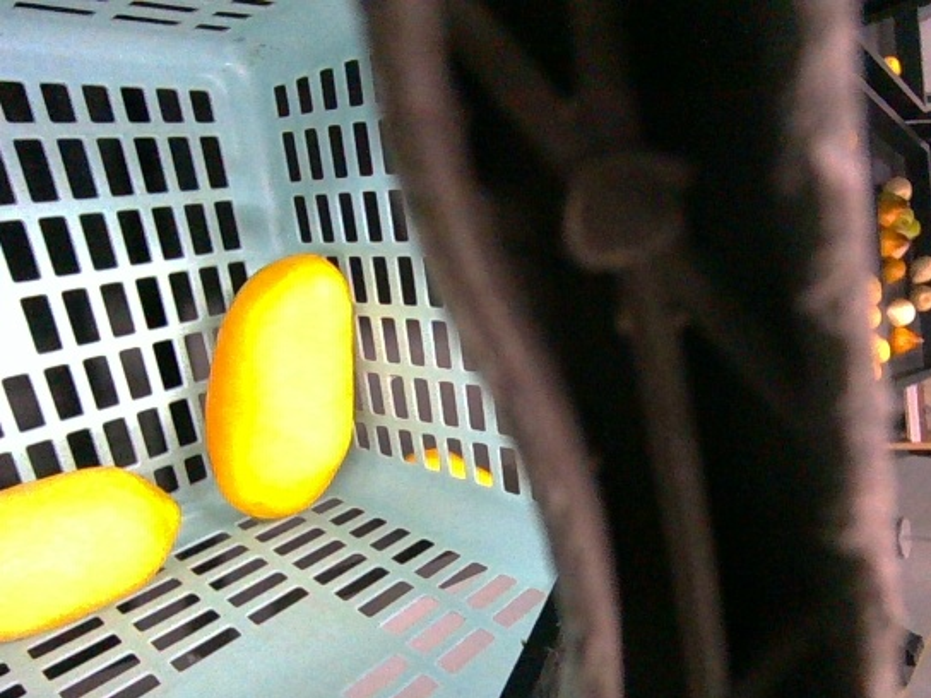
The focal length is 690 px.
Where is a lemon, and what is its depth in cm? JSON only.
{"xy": [77, 548], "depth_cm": 23.7}
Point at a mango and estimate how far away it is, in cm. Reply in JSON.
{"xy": [278, 385], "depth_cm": 28.1}
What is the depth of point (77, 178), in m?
0.258
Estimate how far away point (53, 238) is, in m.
0.255
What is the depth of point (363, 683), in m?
0.239
